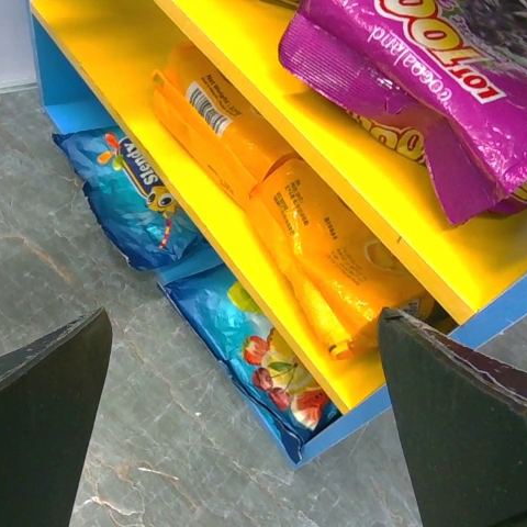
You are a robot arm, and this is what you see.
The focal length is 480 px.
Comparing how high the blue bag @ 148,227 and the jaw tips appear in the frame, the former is higher.
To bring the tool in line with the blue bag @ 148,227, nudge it left.
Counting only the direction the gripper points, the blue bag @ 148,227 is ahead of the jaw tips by 241 millimeters.
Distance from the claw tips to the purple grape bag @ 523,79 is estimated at 149 millimeters.
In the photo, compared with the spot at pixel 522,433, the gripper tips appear higher.
